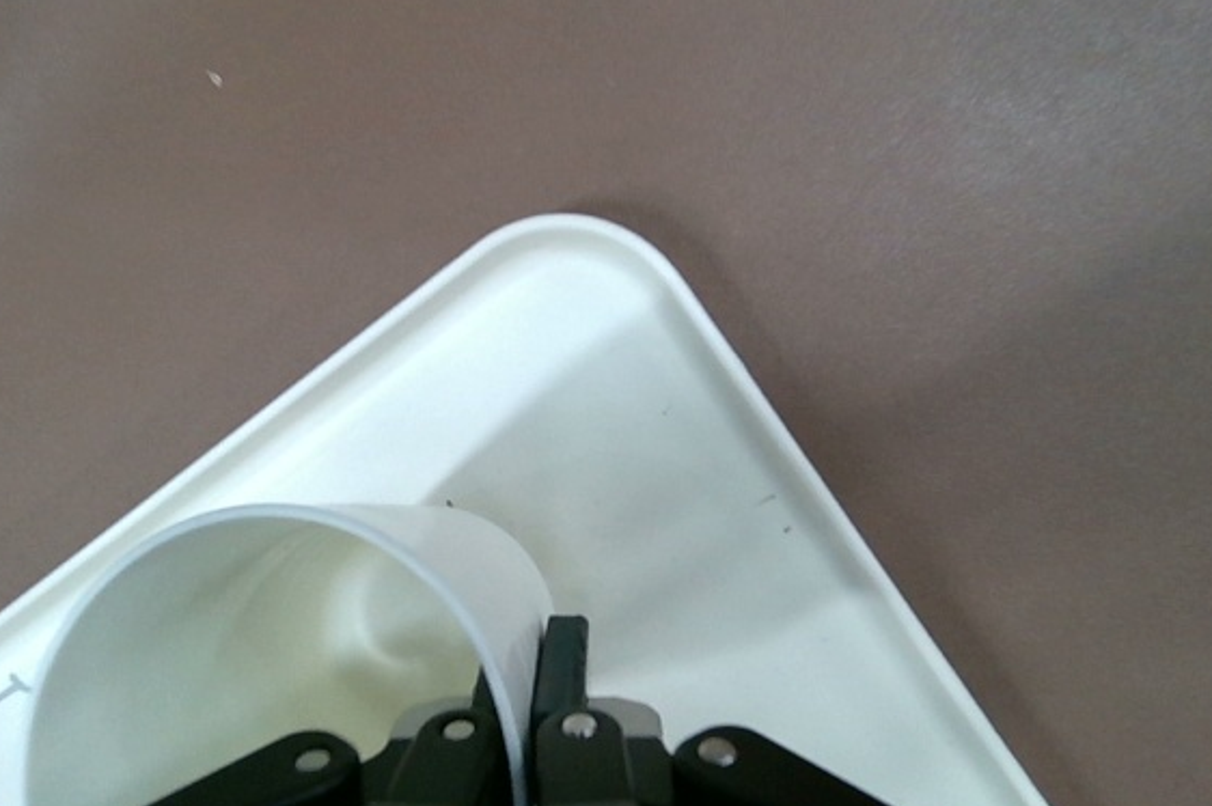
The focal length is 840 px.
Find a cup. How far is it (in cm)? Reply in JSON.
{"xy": [259, 623], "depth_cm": 17.1}
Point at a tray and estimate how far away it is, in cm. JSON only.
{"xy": [553, 391], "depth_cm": 20.2}
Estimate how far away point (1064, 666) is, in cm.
18.2
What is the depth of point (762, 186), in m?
0.191
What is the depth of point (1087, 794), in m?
0.183
